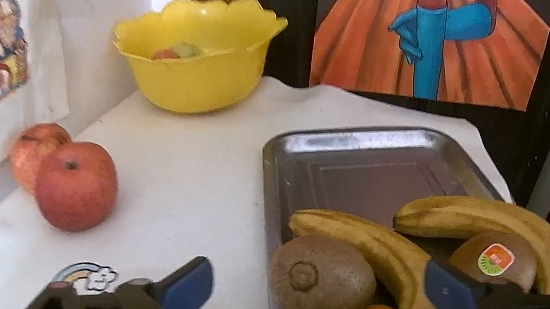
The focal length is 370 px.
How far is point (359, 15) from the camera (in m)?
0.728
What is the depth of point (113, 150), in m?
0.345
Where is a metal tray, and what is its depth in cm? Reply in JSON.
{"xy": [361, 171], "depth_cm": 35.1}
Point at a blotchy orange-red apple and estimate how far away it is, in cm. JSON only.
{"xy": [77, 178], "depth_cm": 22.2}
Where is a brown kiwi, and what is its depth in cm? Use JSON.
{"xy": [320, 277], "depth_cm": 17.3}
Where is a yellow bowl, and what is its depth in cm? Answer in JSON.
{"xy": [232, 35], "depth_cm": 49.4}
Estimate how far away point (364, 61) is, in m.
0.787
